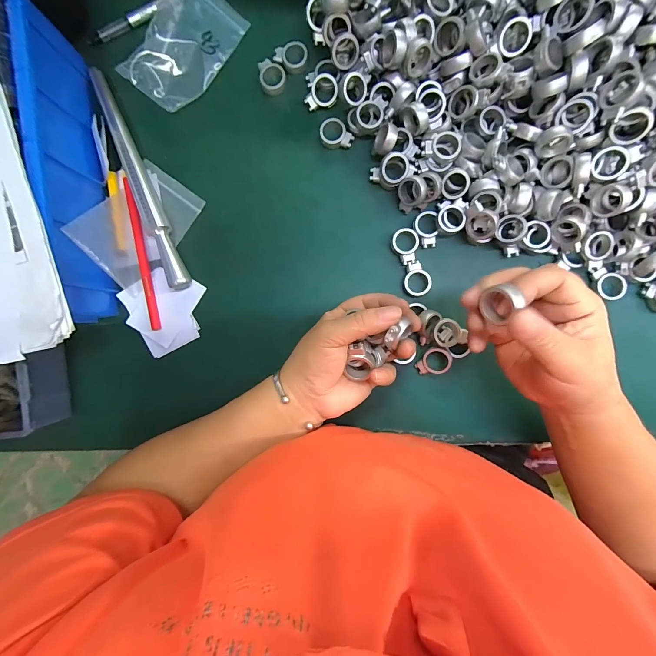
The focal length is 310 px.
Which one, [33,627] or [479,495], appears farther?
[479,495]

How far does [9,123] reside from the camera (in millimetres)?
235

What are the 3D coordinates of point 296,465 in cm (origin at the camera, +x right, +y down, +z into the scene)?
(-2.0, 8.7, 19.7)

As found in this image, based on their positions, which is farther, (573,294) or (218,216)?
(218,216)

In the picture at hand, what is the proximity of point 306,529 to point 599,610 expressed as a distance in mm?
143

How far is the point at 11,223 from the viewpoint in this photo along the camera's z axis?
0.238 m

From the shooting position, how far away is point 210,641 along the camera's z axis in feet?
0.357

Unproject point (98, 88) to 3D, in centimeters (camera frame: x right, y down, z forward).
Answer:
(-23.0, -24.0, 31.3)

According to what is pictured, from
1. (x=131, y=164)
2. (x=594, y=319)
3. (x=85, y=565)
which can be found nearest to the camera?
(x=85, y=565)

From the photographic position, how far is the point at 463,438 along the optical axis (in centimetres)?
30.8

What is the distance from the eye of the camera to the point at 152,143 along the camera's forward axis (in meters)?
0.321

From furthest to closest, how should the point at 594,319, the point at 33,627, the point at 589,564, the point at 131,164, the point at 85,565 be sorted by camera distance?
the point at 131,164
the point at 594,319
the point at 589,564
the point at 85,565
the point at 33,627

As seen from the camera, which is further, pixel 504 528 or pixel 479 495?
pixel 479 495

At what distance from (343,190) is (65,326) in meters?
0.269

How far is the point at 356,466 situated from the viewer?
203mm

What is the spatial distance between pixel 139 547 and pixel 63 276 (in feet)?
0.762

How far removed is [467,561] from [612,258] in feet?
0.959

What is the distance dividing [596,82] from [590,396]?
254 millimetres

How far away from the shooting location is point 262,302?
1.074 feet

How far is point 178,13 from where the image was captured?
0.312 m

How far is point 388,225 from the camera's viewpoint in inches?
12.19

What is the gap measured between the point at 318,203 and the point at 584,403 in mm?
276

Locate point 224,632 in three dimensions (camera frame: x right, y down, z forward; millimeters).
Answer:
(-38, 111, 113)
